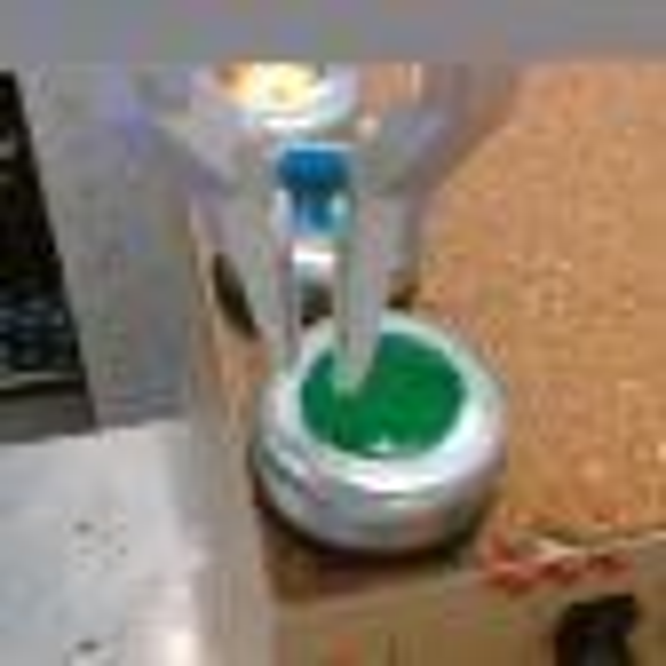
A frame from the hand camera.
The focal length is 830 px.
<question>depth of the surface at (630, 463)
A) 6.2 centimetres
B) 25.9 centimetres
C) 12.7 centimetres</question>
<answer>B) 25.9 centimetres</answer>
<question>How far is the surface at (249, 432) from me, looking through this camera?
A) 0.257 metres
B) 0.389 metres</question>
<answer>A) 0.257 metres</answer>
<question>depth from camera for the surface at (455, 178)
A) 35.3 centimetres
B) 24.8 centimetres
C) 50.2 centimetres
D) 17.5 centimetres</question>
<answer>A) 35.3 centimetres</answer>
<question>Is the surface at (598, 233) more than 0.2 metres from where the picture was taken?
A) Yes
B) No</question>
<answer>A) Yes</answer>
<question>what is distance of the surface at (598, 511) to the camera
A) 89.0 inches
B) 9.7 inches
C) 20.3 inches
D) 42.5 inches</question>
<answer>B) 9.7 inches</answer>
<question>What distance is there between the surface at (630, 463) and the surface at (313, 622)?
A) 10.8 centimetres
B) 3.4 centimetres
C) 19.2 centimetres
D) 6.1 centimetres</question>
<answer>A) 10.8 centimetres</answer>
